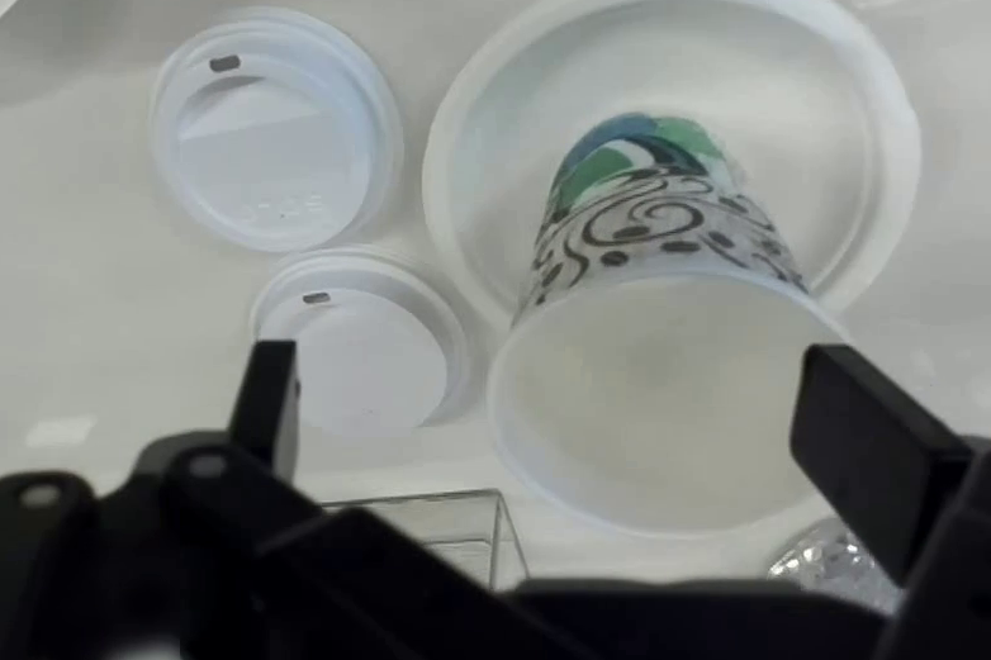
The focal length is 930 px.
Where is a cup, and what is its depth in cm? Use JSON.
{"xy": [669, 317], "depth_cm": 20.4}
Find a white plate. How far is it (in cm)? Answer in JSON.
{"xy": [709, 42], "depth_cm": 27.5}
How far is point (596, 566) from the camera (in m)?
0.423
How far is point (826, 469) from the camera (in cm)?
15.0
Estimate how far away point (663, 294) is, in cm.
19.9
